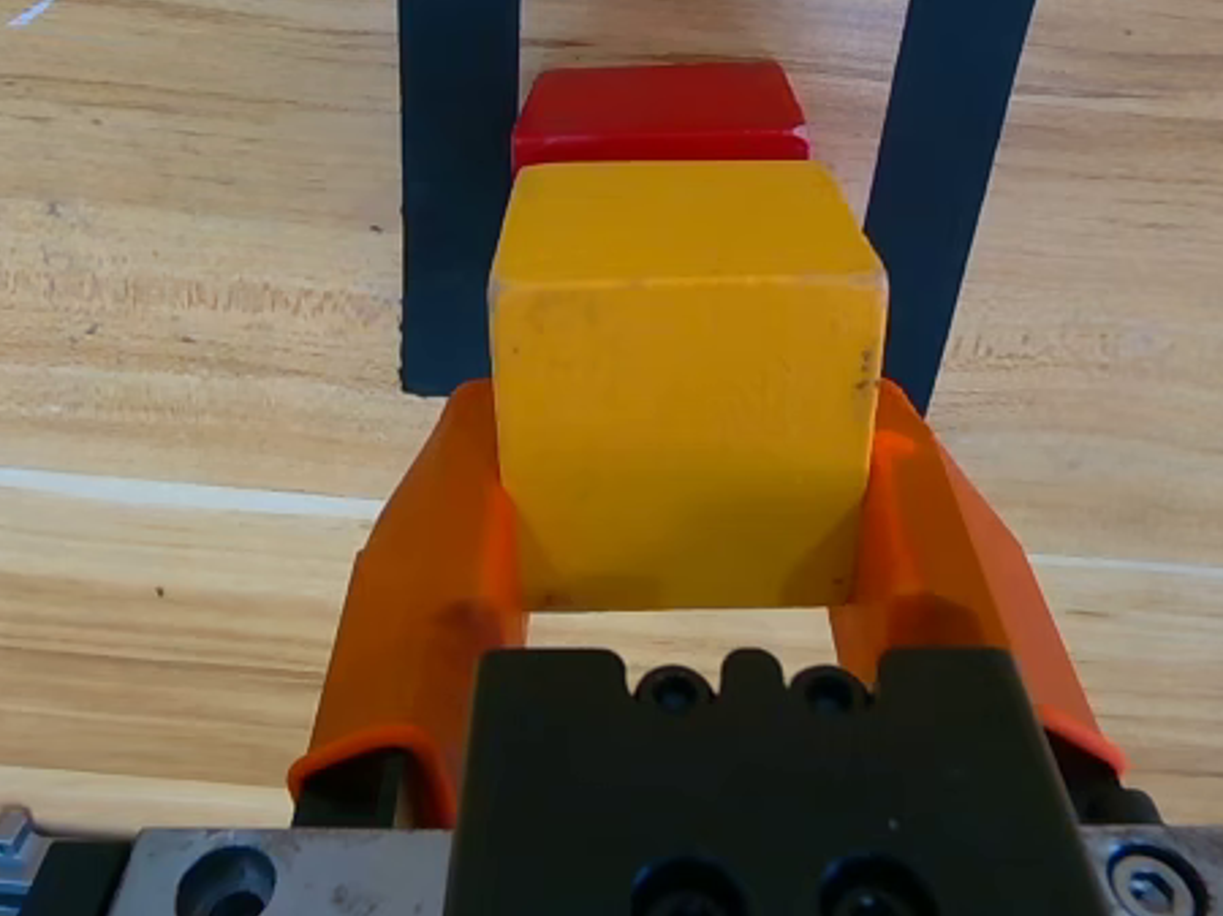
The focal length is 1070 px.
Planning a pinch grasp on the yellow cube near <686, 379>: how wide is it?
1.5 in
Which is closer to the camera if you compare the taped rectangle and the yellow cube near <686, 379>?
the yellow cube
dist the yellow cube near <686, 379> to the red cube near <659, 112>?
2.2 in
